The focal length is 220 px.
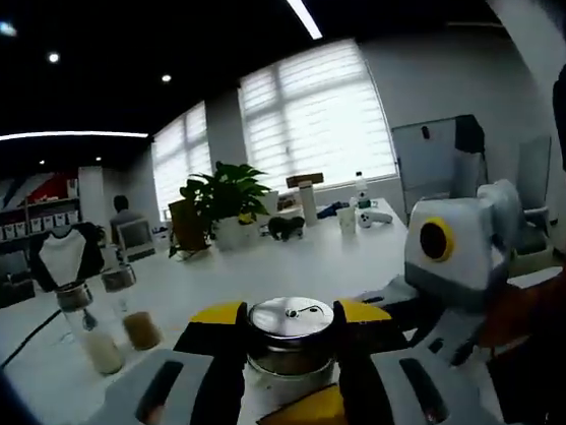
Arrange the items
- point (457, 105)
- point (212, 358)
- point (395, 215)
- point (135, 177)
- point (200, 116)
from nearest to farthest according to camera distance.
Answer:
1. point (212, 358)
2. point (395, 215)
3. point (457, 105)
4. point (200, 116)
5. point (135, 177)

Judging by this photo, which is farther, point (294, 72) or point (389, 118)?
point (294, 72)

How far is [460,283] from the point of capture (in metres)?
0.08

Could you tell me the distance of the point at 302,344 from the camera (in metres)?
0.08

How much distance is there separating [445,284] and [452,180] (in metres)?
1.96

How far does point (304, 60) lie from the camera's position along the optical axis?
2.15 metres

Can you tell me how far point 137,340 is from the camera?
0.21 m

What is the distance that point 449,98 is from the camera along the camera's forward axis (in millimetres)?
1427

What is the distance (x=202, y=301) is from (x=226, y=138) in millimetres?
2737

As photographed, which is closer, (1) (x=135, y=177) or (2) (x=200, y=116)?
(2) (x=200, y=116)

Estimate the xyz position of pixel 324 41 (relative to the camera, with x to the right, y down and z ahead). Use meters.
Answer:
(0.483, -2.088, 1.957)

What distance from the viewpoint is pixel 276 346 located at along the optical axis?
0.260ft

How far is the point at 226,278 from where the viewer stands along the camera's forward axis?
1.673ft

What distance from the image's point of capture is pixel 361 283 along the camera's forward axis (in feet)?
1.11

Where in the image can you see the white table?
(296, 261)

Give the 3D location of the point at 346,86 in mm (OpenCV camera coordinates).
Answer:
(689, -1396, 2011)

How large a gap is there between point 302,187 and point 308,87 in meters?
1.79

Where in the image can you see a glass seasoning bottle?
[288,345]

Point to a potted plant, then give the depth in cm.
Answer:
(219, 195), 83.0 cm

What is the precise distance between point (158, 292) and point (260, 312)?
1.619 ft
